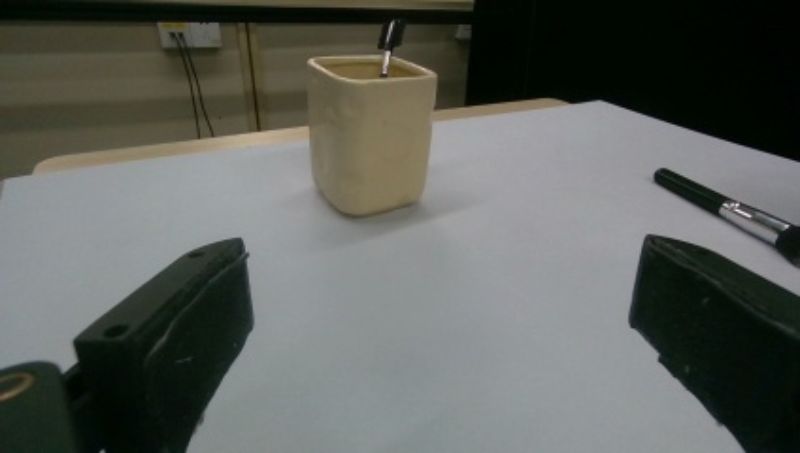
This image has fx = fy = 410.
Q1. What's the beige cup at [370, 110]'s width?
A1. 9.5 cm

Q2. The beige cup at [370, 110] is how far from the camera?
A2. 28.0 cm

Q3. Compute the real length of the beige cup at [370, 110].
A3. 13.4 cm

